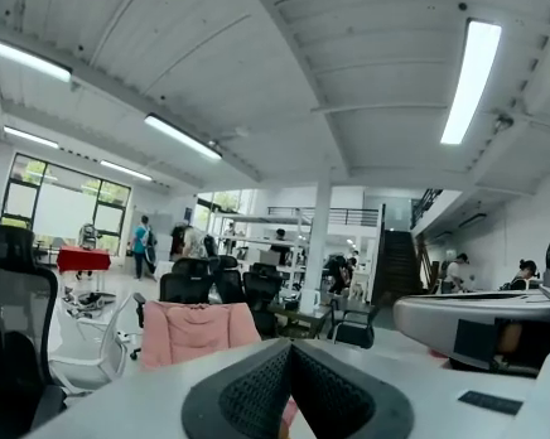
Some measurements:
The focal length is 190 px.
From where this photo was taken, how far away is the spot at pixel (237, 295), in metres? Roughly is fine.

It's about 2.2 m away.

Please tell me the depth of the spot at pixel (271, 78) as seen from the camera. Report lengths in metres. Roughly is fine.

Somewhere near 1.7 m.

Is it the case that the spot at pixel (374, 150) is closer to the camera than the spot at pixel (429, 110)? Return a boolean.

false

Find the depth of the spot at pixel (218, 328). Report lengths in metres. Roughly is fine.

1.0 m or so.

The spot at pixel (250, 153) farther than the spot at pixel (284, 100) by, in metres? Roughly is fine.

Something like 1.3 m.

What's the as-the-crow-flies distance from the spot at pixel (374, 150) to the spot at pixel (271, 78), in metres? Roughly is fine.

Around 1.7 m.

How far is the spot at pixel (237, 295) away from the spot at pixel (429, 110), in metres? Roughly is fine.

~3.0 m

